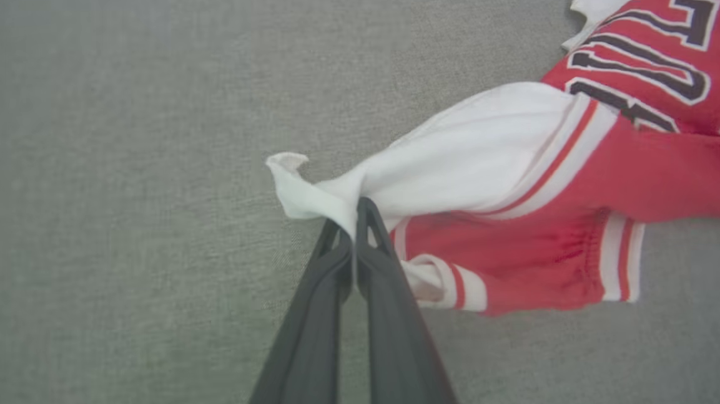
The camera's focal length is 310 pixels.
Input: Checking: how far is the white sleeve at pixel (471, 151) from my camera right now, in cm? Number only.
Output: 11.9
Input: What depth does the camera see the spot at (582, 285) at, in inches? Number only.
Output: 5.7
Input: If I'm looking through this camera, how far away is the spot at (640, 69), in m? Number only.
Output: 0.135
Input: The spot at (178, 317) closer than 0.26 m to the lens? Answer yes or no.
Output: Yes.
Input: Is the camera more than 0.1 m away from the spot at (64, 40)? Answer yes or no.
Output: Yes.
